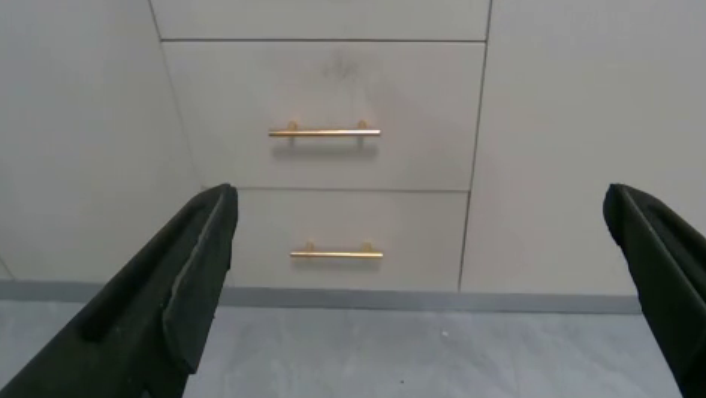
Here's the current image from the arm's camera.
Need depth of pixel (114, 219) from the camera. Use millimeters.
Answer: 819 millimeters
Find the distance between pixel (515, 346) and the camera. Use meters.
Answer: 0.835 meters
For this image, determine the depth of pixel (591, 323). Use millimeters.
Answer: 851 millimeters
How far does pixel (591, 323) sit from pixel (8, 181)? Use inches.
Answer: 39.9 inches
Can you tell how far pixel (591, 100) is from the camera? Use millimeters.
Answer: 607 millimeters
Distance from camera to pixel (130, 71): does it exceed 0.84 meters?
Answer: no
